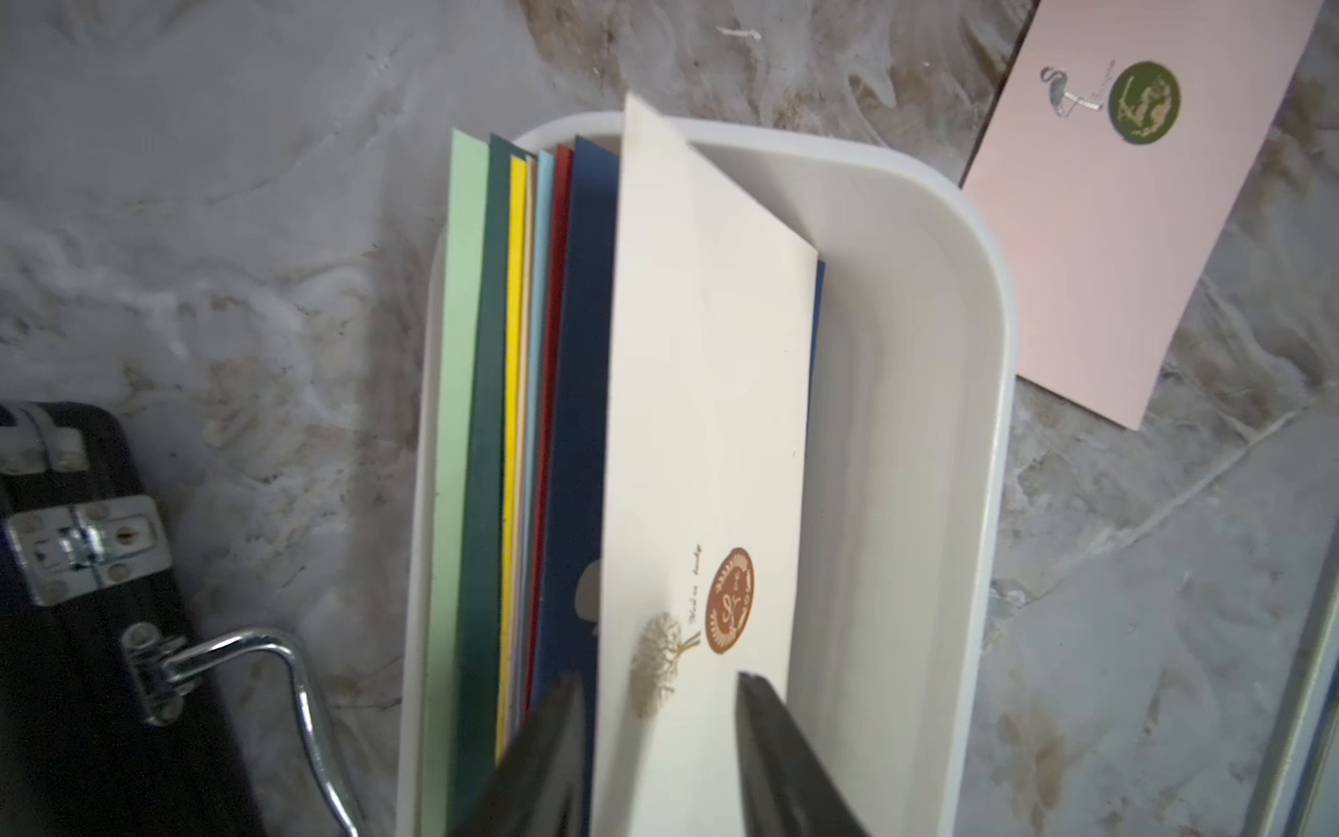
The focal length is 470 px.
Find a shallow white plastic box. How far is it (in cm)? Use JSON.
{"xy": [918, 329], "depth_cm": 15.3}
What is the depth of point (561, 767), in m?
0.08
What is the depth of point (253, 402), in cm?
18.7
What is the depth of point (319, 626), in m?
0.19
